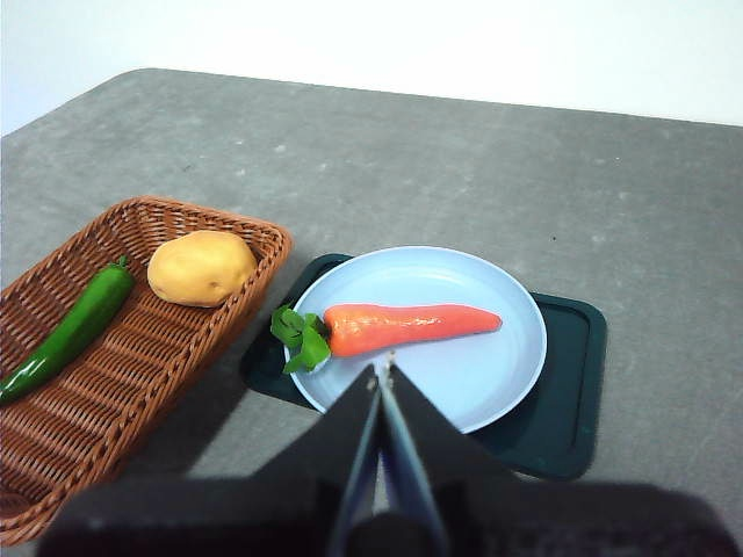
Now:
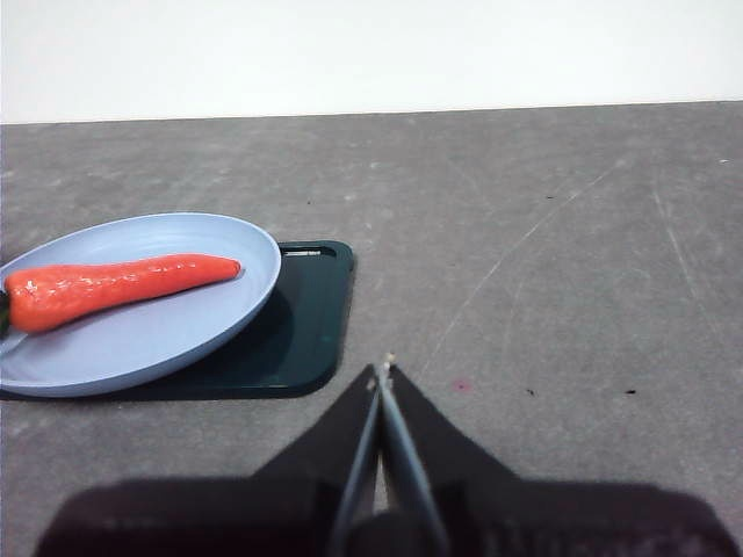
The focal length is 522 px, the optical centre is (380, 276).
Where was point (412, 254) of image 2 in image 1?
[666, 335]
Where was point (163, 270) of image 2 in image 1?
[443, 320]
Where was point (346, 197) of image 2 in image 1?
[594, 238]
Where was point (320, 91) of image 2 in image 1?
[570, 85]
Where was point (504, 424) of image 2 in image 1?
out of view
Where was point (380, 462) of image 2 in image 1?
on the gripper
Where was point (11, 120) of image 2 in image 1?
[271, 75]
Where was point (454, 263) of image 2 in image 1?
[712, 359]
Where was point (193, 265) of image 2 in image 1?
[466, 318]
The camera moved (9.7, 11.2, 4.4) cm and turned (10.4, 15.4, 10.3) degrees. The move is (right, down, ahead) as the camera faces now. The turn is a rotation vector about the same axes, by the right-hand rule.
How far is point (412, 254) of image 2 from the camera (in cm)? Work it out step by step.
Match in image 1: (666, 335)
Lens distortion: small
With the camera's turn undone = (666, 335) rotated by (-10.4, -15.4, -10.3) degrees = (522, 386)
Disparity in y = 386 - 254 = 132 px
Pixels from centre = 386 - 276 = 110 px
Depth = (focal length * move down - pixels from centre * move ahead) / disparity = (522 * 11.2 - 110 * 4.4) / 132 = (5846.4 - 484) / 132 = 5362.4 / 132 = 40.6 cm
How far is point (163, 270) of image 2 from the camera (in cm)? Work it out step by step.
Match in image 1: (443, 320)
Lens distortion: small
With the camera's turn undone = (443, 320) rotated by (-10.4, -15.4, -10.3) degrees = (318, 419)
Disparity in x = 318 - 163 = 155 px
Pixels from centre = 318 - 380 = -62 px
Depth = (focal length * move right - pixels from centre * move ahead) / disparity = (522 * 9.7 - (-62) * 4.4) / 155 = (5063.4 - (-272.8)) / 155 = 5336.2 / 155 = 34.4 cm
